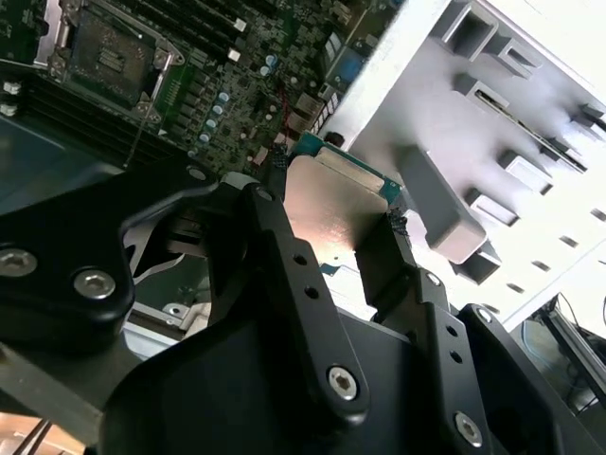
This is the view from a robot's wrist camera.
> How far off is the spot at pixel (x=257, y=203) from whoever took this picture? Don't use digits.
ten centimetres
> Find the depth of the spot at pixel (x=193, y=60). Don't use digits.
thirty centimetres
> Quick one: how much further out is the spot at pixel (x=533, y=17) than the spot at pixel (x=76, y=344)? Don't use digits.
twenty-three centimetres
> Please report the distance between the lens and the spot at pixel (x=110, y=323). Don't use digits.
six centimetres
